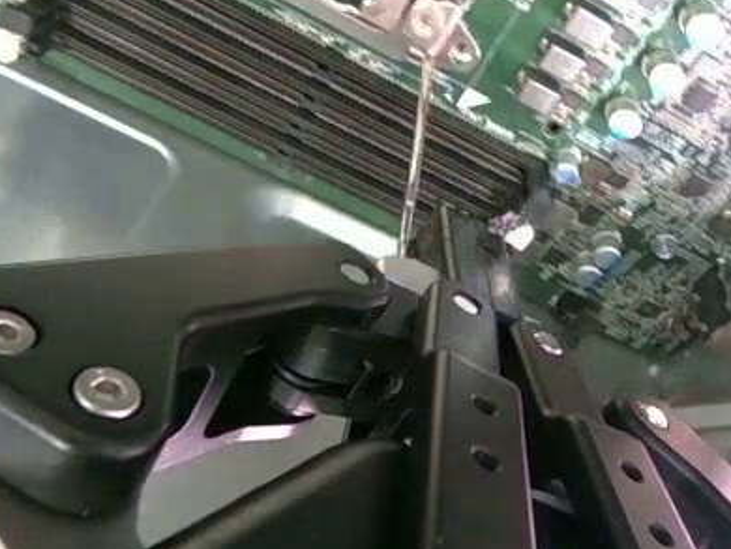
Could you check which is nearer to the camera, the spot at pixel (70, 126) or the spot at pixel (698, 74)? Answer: The spot at pixel (698, 74)
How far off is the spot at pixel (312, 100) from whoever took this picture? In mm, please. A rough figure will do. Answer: 206mm
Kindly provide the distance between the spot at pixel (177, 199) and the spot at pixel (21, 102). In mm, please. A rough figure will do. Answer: 50mm
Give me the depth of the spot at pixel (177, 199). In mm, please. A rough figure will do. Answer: 209mm
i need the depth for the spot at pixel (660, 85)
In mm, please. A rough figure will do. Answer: 178mm
